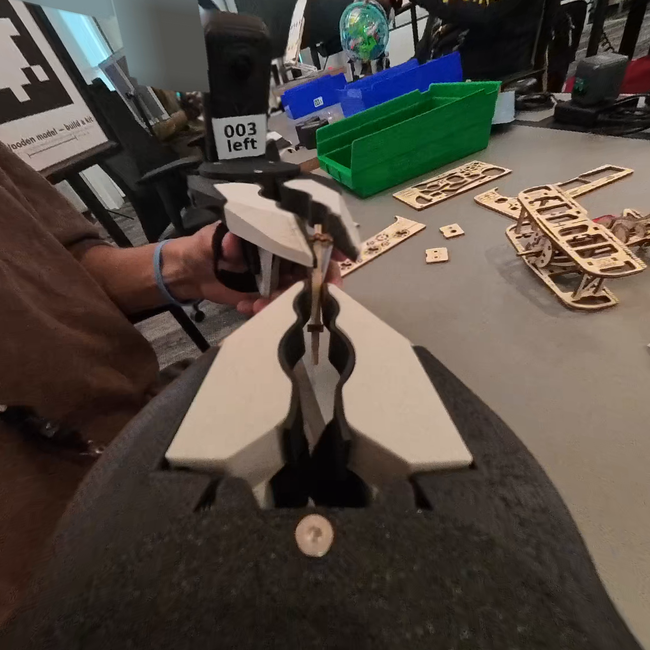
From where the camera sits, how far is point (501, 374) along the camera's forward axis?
0.254 meters

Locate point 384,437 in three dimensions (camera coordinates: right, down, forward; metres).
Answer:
(0.013, 0.025, 0.069)

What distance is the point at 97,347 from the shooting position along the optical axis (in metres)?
0.279

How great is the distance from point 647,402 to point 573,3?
3307mm

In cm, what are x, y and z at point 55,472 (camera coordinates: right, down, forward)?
(-17.5, 9.6, 20.4)

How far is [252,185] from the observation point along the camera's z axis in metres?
0.189

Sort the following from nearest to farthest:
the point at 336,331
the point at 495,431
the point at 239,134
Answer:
the point at 495,431 → the point at 336,331 → the point at 239,134

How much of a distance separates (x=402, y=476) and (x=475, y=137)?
0.688 m

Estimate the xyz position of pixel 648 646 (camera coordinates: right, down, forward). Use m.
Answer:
(0.140, 0.140, 0.142)

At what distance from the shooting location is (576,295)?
274 mm

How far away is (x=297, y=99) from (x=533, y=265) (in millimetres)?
1535

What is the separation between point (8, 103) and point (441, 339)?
69.1 centimetres

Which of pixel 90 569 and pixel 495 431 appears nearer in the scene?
pixel 90 569

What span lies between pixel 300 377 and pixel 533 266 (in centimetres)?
25.4

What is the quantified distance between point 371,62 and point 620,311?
1.547m

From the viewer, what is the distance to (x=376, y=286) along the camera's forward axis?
381 mm

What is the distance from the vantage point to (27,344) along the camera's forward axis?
217 mm

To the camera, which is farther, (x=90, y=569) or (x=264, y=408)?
(x=264, y=408)

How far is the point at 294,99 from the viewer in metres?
1.437

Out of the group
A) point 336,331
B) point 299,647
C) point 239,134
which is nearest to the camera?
point 299,647

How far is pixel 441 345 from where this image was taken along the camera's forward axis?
0.954 ft

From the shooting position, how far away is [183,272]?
0.297 meters

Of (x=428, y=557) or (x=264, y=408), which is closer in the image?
(x=428, y=557)
